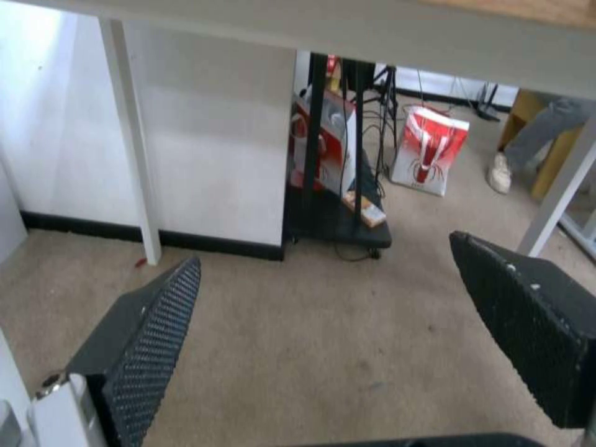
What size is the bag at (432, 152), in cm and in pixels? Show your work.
Real size ≈ 26.6 cm
Opposite edges: (399, 141), (453, 160)
Apparent size = √((453 - 399)² + (160 - 141)²) = 57 px
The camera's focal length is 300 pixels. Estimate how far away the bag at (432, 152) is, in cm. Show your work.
Depth = focal length · real size / apparent size = 300 · 26.6 / 57 = 140.0 cm
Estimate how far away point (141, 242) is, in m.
1.07
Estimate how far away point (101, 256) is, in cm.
100.2
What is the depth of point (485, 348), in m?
0.94
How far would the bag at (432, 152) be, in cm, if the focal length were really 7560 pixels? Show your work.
Depth = focal length · real size / apparent size = 7560 · 26.6 / 57 = 3528.0 cm
